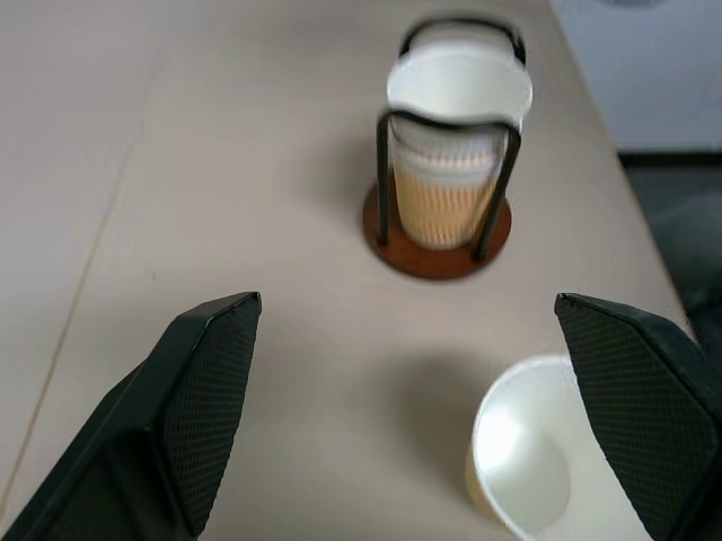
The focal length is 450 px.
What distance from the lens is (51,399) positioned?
0.893 feet

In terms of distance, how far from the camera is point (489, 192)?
0.25 metres

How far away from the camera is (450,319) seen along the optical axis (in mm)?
287

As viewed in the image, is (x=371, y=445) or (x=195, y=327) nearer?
(x=195, y=327)

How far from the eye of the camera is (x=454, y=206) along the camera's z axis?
255mm

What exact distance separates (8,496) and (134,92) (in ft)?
1.11

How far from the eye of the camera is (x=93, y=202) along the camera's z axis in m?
0.35

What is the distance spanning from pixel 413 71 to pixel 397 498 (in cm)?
23.6

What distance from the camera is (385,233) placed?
29.3 centimetres

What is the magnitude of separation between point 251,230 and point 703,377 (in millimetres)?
298

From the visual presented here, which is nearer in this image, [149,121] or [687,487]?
[687,487]

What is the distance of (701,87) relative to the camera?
0.93m

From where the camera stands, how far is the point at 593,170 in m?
0.34

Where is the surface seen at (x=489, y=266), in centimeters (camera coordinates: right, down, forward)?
(8.7, -0.4, 30.5)

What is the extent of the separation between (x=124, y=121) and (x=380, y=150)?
27.6 centimetres

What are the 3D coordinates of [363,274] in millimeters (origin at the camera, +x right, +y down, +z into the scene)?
(1, 1, 306)

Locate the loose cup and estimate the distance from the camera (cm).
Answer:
(536,451), 24.2 cm

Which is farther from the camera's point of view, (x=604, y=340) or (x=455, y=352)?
(x=455, y=352)
